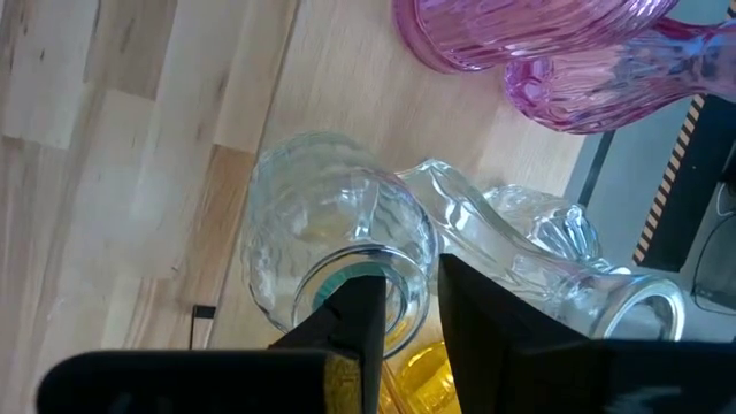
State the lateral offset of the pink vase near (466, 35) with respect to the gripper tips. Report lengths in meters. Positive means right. 0.026
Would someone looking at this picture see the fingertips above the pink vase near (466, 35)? no
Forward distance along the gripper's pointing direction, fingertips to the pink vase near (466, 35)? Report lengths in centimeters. 6.8
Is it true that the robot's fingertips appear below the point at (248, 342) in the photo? no
